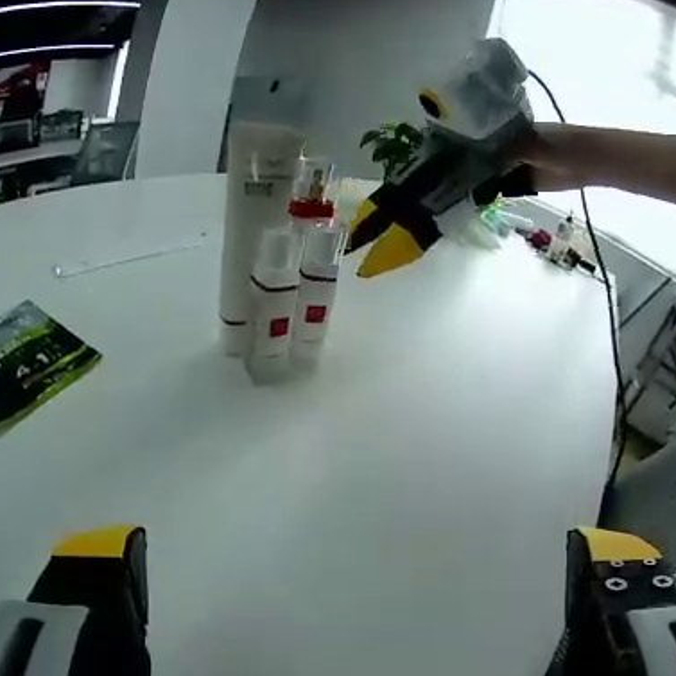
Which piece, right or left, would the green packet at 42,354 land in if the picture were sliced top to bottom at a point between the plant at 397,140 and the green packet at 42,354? Left.
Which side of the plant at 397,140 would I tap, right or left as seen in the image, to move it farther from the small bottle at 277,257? Left.
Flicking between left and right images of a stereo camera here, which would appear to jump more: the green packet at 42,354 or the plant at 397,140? The green packet.
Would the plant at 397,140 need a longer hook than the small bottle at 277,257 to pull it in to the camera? Yes.
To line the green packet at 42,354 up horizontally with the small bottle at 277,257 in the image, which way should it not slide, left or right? Left.
